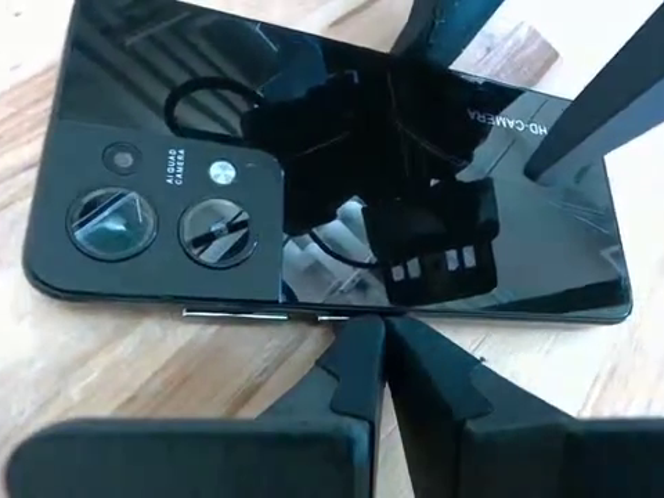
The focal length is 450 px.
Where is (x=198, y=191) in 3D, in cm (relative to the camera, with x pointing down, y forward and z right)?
(-1.3, 10.2, -3.0)

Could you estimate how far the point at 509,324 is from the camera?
11.9 centimetres

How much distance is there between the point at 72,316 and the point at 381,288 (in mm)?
68

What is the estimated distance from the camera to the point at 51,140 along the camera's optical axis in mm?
97

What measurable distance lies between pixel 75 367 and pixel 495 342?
0.326 ft

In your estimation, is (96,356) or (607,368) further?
(607,368)

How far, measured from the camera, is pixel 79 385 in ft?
0.306

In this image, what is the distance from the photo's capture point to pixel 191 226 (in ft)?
0.324

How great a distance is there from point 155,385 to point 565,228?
11.6 cm

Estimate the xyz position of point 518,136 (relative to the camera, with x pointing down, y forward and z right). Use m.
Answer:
(-0.034, 0.134, 0.056)

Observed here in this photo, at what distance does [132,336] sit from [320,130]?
0.067 meters

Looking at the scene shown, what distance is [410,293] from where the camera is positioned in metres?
0.109

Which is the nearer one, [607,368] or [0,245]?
[0,245]

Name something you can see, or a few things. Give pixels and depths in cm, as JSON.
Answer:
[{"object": "glossy black phone", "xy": [314, 180], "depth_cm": 11.1}]

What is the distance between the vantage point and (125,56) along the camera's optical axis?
10.9 centimetres

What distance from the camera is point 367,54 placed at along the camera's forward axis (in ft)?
0.421

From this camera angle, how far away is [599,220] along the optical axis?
13.4 centimetres
